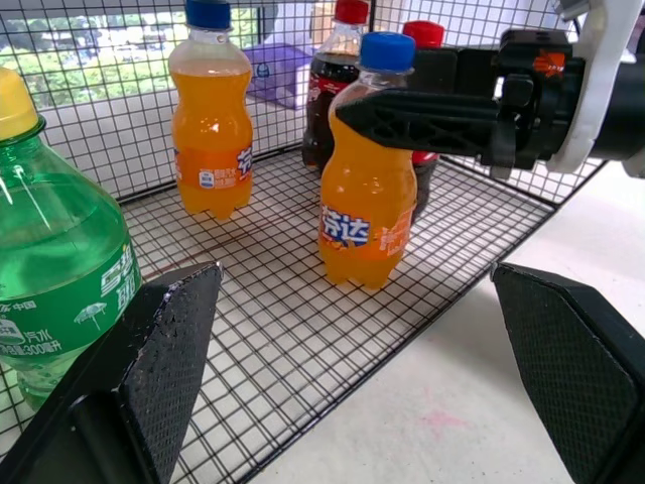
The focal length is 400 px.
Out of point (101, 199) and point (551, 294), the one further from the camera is point (101, 199).
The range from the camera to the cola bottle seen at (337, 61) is 14 inches.
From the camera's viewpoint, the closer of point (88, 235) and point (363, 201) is point (88, 235).
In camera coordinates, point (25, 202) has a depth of 5 inches.
